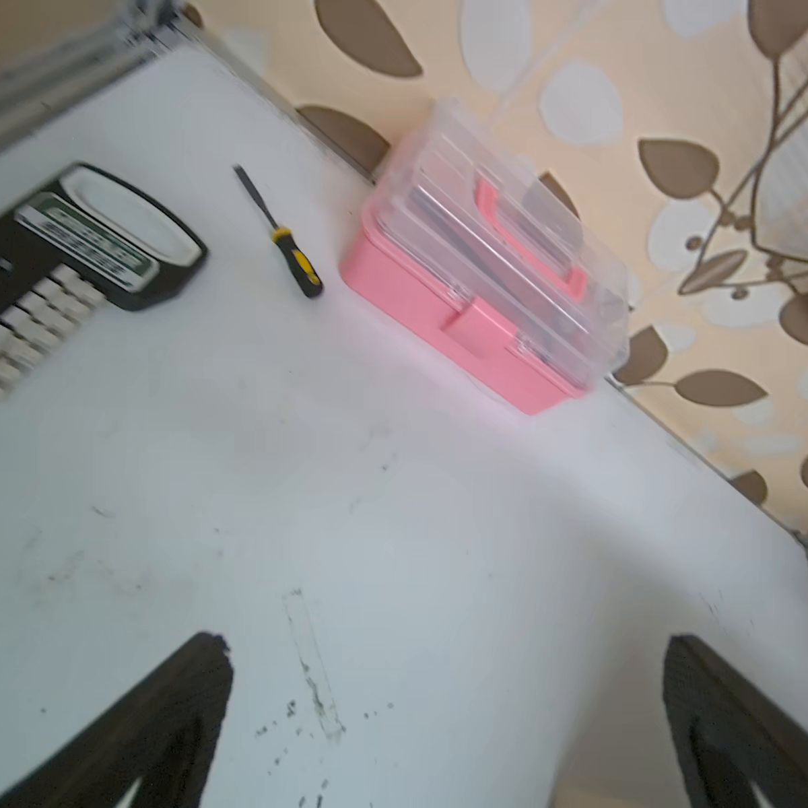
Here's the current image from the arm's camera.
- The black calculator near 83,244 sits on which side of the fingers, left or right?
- Going by the photo, left.
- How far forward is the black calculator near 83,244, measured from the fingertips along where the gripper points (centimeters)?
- Estimated 23.6 cm.
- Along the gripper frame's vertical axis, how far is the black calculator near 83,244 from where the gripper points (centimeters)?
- Move the gripper 4.3 cm up.
